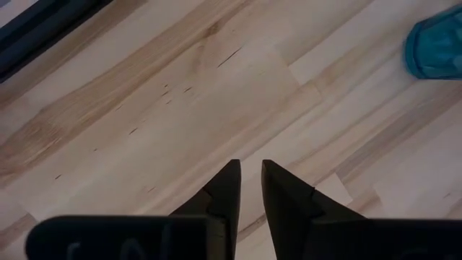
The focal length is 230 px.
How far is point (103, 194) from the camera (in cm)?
21.5
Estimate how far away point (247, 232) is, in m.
0.242
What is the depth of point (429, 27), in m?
0.212
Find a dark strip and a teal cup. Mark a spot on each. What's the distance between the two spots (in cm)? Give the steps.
Dark strip: pixel (43, 32), depth: about 17.5 cm
Teal cup: pixel (435, 49), depth: about 20.7 cm
Offset across the image: about 32.5 cm
Depth offset = 20.7 - 17.5 = 3.2 cm
Distance = sqrt(offset across the image^2 + depth offset^2) = sqrt(32.5^2 + 3.2^2) = 32.7 cm
